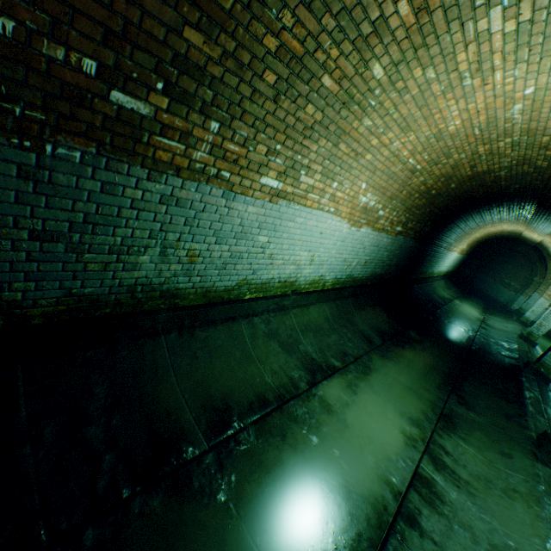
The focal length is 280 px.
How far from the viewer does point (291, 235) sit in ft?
13.6

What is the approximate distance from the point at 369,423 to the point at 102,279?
13.5ft

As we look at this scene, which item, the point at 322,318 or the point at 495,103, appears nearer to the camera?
the point at 495,103

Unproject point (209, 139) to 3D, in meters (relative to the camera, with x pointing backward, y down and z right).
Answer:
(-2.42, -1.20, -0.58)

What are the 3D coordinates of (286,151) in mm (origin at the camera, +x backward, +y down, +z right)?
(-3043, -1374, 119)

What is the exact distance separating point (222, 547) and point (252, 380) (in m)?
1.67

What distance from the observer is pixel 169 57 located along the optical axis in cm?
186

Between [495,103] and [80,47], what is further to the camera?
[495,103]

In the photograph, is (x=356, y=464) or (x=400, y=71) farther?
(x=356, y=464)

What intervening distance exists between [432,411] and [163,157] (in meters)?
6.09

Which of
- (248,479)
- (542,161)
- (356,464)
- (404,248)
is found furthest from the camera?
(404,248)

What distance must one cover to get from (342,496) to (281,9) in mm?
4516

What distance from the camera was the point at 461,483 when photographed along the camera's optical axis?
12.3 ft

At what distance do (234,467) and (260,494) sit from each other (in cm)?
34

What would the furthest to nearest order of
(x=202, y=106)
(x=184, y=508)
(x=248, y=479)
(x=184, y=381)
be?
(x=184, y=381) > (x=248, y=479) > (x=184, y=508) > (x=202, y=106)

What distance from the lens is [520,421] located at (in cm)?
554

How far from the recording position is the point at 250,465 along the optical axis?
2.90 meters

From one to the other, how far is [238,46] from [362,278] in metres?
6.42

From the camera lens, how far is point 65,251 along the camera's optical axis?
7.27 feet

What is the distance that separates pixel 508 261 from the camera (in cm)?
2030

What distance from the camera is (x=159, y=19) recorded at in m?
1.69

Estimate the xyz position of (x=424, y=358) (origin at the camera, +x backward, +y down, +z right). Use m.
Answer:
(-7.17, 2.16, 3.86)

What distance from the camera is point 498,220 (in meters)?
12.4
